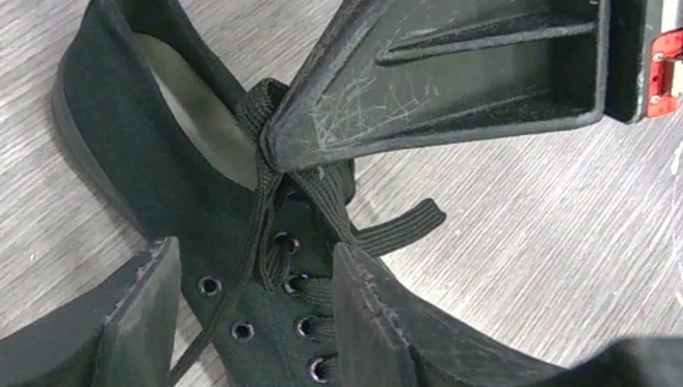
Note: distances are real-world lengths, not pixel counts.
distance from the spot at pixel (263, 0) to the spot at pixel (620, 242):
0.250 m
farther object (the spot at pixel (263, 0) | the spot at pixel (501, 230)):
the spot at pixel (501, 230)
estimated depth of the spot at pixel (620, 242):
0.377 m
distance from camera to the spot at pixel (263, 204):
0.169 m
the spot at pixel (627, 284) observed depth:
0.373 m
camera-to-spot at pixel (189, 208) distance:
0.202 m
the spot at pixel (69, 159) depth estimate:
0.230 m
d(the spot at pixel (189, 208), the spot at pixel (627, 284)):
0.279 m
